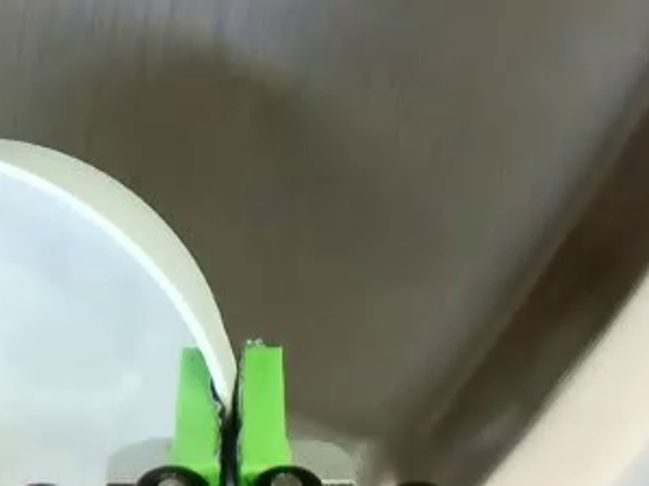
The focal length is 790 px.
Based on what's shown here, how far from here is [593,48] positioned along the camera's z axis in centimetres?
21.5

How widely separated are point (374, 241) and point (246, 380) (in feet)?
0.40

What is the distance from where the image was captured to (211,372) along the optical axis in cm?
13.2

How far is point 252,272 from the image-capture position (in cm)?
25.5

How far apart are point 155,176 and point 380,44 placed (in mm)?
81

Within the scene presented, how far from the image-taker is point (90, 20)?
216mm

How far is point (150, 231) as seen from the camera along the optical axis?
137 millimetres

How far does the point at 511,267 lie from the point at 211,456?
0.523 ft

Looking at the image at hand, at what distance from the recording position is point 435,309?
26.0 cm

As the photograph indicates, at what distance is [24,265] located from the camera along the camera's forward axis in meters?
0.16

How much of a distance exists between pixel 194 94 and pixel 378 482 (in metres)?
0.16

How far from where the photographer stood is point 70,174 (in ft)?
0.43

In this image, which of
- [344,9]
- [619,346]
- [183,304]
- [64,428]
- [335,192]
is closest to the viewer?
[183,304]

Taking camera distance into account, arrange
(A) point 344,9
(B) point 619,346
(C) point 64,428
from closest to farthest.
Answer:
(C) point 64,428 < (A) point 344,9 < (B) point 619,346

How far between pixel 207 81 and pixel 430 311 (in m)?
0.10

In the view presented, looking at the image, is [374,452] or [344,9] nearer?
[344,9]

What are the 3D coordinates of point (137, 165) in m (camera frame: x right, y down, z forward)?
(-0.058, -0.024, 0.238)

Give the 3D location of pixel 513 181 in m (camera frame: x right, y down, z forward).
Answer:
(0.058, -0.018, 0.236)

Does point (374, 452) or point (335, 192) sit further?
point (374, 452)

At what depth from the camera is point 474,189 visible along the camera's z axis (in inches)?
9.38

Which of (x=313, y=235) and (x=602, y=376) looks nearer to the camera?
(x=313, y=235)

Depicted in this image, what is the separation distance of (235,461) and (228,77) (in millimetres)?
131

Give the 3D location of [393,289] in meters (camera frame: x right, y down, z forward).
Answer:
(0.023, 0.015, 0.256)
